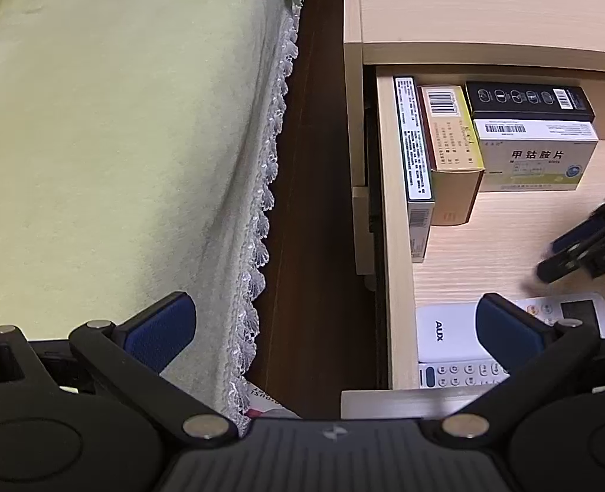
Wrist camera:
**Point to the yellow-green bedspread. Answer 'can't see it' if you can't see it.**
x=89, y=116

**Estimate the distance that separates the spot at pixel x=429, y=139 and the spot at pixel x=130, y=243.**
257mm

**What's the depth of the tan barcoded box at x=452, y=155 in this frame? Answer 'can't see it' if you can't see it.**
330mm

